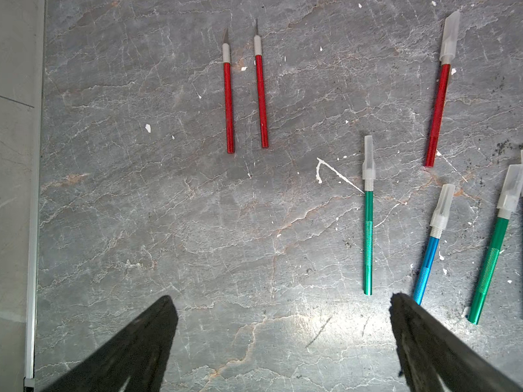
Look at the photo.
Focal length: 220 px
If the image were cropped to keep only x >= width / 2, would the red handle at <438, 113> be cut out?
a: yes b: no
b
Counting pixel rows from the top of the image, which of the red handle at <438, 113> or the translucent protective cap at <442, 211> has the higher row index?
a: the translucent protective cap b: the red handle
a
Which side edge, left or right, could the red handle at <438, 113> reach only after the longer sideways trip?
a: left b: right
a
